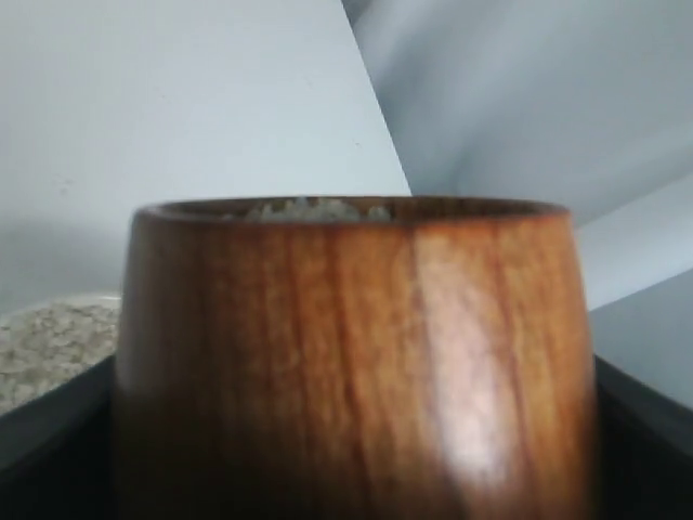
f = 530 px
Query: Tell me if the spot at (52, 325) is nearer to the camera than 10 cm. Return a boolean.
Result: false
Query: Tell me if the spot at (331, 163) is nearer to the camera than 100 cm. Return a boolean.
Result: true
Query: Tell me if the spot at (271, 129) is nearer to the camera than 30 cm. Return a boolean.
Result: false
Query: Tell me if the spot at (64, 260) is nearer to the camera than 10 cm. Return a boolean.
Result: false
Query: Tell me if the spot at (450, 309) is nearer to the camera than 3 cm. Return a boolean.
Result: false
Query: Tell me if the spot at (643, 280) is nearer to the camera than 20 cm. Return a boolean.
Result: false
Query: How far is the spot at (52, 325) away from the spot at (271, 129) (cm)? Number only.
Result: 25
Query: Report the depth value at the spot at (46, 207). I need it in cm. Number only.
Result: 29
